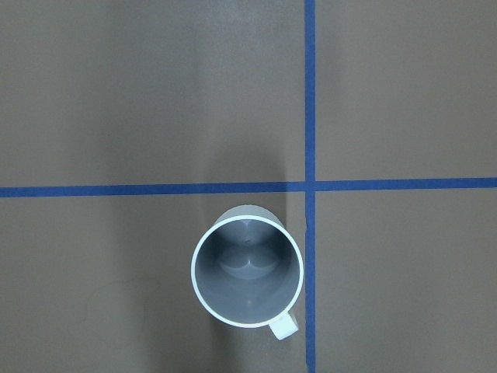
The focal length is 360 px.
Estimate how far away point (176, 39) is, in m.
0.344
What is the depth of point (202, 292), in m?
0.269
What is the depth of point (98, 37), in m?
0.344
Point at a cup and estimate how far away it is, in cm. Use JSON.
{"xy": [247, 266], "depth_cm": 35.7}
